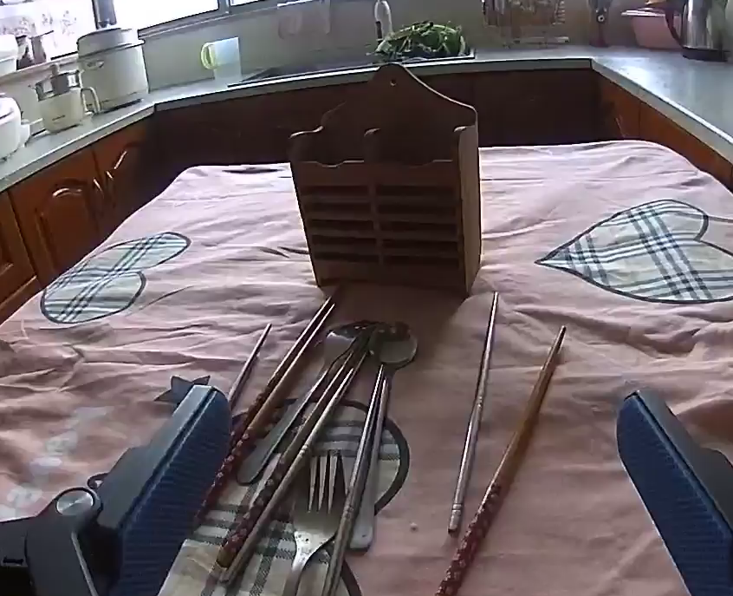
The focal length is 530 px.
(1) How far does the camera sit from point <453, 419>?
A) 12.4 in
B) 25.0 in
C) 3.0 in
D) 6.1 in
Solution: A
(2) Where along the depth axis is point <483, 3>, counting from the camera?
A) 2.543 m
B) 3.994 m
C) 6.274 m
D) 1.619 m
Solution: D
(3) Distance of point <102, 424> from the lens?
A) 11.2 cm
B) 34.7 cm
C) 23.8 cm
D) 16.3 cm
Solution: B
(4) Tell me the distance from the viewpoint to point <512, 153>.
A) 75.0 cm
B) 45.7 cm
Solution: A
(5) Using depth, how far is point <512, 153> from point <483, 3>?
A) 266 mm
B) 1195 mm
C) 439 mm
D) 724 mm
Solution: B
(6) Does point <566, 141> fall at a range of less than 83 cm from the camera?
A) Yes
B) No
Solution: B
